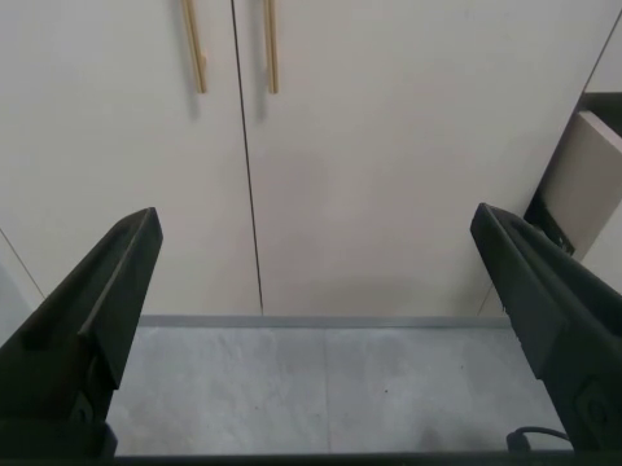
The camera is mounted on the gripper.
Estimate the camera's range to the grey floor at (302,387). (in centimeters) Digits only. 80.6
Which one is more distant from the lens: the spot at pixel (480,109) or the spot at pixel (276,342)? spot at pixel (276,342)
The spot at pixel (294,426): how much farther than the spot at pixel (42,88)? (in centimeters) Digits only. 26.4
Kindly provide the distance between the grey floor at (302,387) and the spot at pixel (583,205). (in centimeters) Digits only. 55.3
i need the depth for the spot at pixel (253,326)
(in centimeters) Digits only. 88.9
